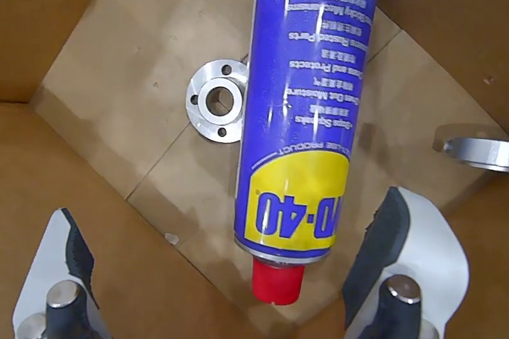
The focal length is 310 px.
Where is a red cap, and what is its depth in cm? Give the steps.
Pixel: (278, 284)
Opposite edges: (252, 279), (301, 287)
Apparent span = √((301 − 252)² + (287 − 279)²) = 50 px
Actual span ≈ 3.1 cm
Depth = focal length × actual span / apparent span = 310 × 3.1 / 50 = 19.2 cm
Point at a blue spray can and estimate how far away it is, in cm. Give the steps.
Pixel: (311, 96)
Opposite edges: (244, 112), (355, 128)
Apparent span = √((355 − 244)² + (128 − 112)²) = 112 px
Actual span ≈ 6.0 cm
Depth = focal length × actual span / apparent span = 310 × 6.0 / 112 = 16.6 cm
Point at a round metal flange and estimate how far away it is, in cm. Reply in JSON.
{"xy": [214, 98], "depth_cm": 22.2}
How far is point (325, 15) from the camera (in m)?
0.146
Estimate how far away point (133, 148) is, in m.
0.246
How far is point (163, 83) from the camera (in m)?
0.232
